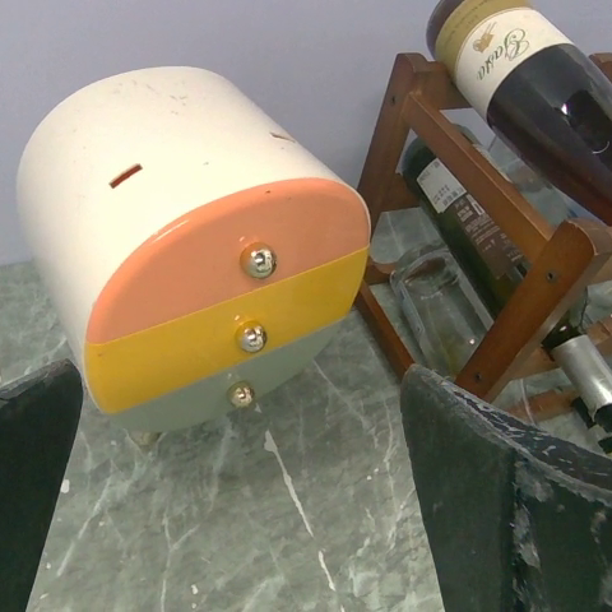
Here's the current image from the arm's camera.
### What lateral direction in this image must the wine rack at (579,254) travel to become aligned with the gripper?
left

### Looking at this wrist camera image, in which direction, left or right, would the bottle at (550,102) have to be shifted to sit in line with the gripper?
left

### Please state whether the bottle is down or up from the wine rack at (579,254) in the image frame.
up

### Would the fingertips go beyond being level with the bottle if the gripper moved 50 centimetres the way it points? True or false?
true

